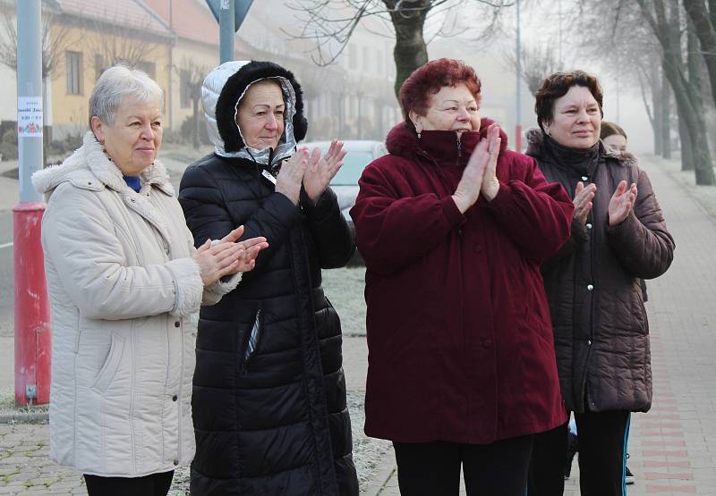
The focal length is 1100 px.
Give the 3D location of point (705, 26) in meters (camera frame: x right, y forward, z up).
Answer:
(5.85, 18.48, 3.74)

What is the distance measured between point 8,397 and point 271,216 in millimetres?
4032

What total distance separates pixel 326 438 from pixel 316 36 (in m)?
7.66

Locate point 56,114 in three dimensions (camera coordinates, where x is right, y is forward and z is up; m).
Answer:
(-7.60, 27.72, 3.37)

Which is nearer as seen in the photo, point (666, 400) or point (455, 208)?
point (455, 208)

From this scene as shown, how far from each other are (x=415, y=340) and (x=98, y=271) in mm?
1049

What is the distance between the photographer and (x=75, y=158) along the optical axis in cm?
334

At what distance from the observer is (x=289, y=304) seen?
3.75m

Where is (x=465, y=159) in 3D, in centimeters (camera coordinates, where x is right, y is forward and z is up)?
(36, 363, 29)

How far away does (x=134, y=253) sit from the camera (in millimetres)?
3307

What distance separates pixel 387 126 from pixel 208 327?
62.2m

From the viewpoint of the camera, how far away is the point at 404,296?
11.8ft

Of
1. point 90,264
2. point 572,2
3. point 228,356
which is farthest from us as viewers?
point 572,2

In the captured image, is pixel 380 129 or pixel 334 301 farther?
pixel 380 129

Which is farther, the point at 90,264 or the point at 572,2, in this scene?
the point at 572,2

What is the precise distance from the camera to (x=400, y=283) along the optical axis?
3598 millimetres

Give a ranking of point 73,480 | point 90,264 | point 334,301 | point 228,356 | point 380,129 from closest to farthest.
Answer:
point 90,264, point 228,356, point 73,480, point 334,301, point 380,129

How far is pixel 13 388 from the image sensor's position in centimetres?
759

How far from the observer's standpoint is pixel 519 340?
11.7 ft

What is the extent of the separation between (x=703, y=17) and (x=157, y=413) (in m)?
17.1

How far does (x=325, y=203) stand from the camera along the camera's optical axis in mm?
3842

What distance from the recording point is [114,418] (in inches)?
127
